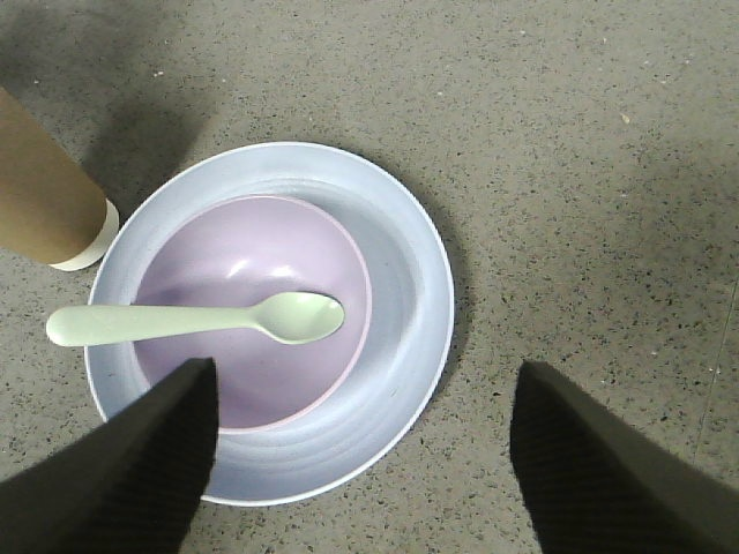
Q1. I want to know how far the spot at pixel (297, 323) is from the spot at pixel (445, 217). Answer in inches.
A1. 4.7 in.

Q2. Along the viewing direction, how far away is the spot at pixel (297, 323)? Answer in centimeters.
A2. 33.8 cm.

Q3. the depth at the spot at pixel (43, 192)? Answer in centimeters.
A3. 32.1 cm.

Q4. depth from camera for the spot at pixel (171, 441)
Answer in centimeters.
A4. 9.4 cm.

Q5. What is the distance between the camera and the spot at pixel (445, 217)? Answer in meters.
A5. 0.373 m.

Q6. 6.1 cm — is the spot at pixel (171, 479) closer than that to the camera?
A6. No.

